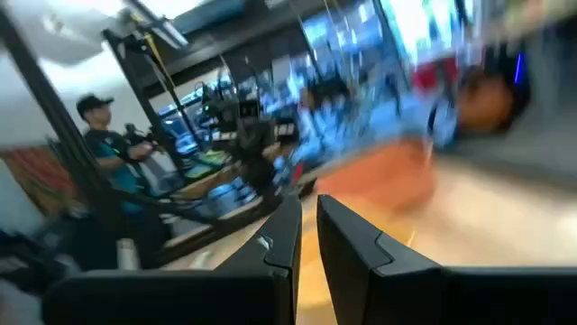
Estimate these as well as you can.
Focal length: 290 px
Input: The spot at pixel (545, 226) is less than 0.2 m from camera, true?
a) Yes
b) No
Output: b)
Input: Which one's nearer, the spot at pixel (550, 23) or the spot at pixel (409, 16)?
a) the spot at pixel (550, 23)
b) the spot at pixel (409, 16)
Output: a)
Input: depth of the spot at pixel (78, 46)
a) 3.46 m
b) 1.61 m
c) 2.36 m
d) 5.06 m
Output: c)
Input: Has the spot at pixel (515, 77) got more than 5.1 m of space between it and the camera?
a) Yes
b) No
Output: b)
